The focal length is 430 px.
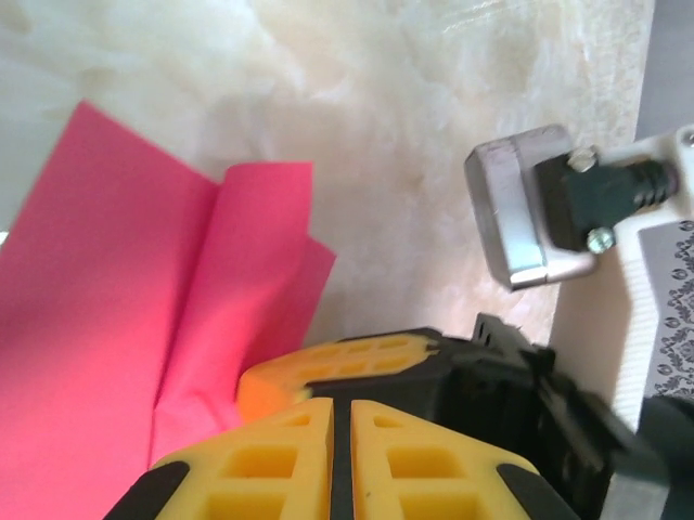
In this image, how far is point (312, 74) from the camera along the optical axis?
149 mm

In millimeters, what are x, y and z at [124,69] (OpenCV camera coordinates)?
(-55, -50, 108)

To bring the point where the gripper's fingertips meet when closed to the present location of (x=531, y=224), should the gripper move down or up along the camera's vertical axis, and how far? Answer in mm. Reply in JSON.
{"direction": "up", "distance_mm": 44}

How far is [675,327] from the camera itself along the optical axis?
1.682ft

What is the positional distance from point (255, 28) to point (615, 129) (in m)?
0.401

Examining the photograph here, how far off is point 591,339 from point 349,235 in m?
0.092

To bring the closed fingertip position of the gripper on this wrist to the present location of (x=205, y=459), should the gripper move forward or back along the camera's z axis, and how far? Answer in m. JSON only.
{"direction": "back", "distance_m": 0.030}

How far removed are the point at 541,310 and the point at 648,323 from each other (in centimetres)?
24.4

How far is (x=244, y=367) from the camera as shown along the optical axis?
144mm

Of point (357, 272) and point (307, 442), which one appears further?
point (357, 272)

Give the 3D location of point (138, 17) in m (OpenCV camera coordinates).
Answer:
(-0.052, -0.063, 0.108)

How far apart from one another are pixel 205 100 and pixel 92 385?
8.5 cm

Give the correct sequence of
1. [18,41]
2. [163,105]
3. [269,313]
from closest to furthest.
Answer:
1. [18,41]
2. [163,105]
3. [269,313]

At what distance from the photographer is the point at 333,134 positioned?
15.9 centimetres

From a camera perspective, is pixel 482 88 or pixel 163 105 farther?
pixel 482 88

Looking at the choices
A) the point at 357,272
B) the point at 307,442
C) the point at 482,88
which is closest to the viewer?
the point at 307,442

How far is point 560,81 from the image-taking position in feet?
0.980

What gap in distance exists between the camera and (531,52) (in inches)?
10.37

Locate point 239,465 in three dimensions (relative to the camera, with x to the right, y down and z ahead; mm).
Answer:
(-16, 32, 68)

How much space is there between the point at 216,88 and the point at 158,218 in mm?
42

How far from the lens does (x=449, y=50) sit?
0.203 meters

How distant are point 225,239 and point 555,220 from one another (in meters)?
0.089

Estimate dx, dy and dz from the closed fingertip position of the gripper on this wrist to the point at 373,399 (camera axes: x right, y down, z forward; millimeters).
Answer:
(8, 0, 15)

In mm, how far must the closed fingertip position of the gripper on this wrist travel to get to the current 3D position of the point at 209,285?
58

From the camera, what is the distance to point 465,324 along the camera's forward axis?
0.810ft

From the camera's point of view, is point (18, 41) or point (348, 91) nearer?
point (18, 41)

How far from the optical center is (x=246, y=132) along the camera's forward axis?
0.440ft
